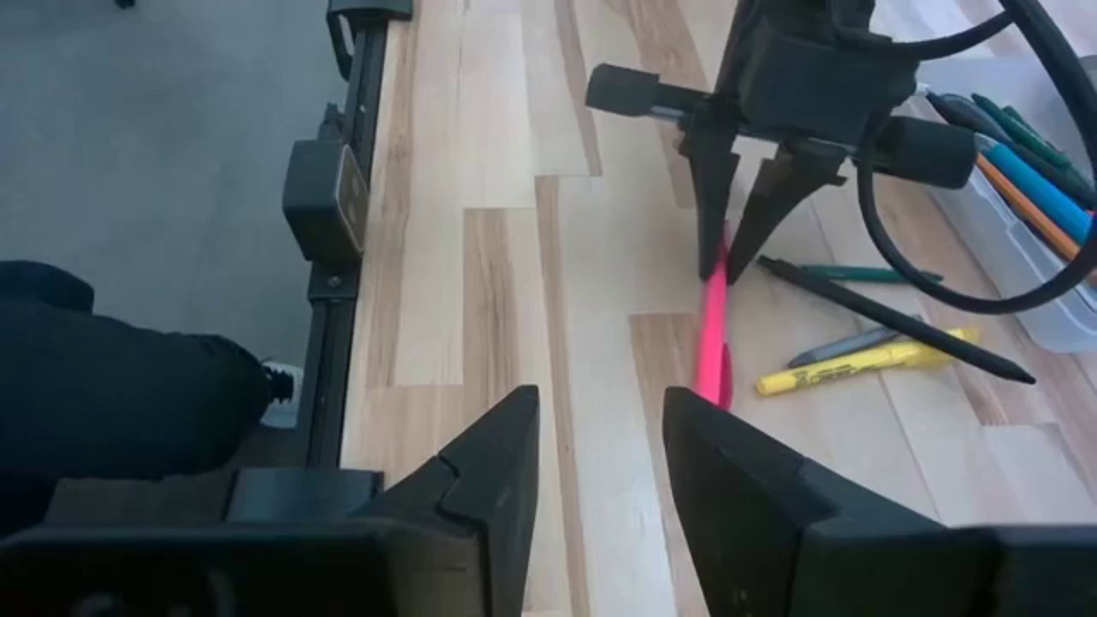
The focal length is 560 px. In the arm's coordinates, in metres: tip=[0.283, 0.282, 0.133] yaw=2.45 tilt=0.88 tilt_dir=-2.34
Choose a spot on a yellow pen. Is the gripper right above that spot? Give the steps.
Yellow pen: pixel (897, 353)
Going straight down, the gripper lands at: (544, 527)
Error right in the image ~ 0.187 m
Error up in the image ~ 0.088 m
Image right, in the arm's axes = (cos(yaw), sin(yaw)) = (cos(2.45), sin(2.45)) = (-0.770, 0.638)
Image up, in the arm's axes = (-sin(yaw), cos(yaw)) = (-0.638, -0.770)
Move = error right * image right + error up * image up = 0.187 * (-0.770, 0.638) + 0.088 * (-0.638, -0.770) = (-0.200, 0.052) m
New position = tip + move = (0.283, 0.282) + (-0.200, 0.052) = (0.083, 0.334) m
Length of the move = sqrt((-0.200)**2 + 0.052**2) = 0.207 m
Lined up (within 0.02 m)? 0.207 >= 0.02, so no
